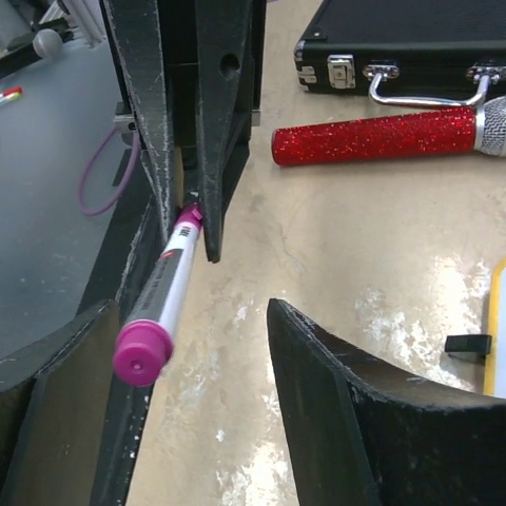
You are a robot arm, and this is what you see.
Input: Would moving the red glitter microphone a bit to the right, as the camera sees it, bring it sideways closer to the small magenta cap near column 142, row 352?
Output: No.
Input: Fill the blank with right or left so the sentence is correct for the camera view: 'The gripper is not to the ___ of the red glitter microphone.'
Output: Right.
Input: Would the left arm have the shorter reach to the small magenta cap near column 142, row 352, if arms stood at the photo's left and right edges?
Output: Yes.
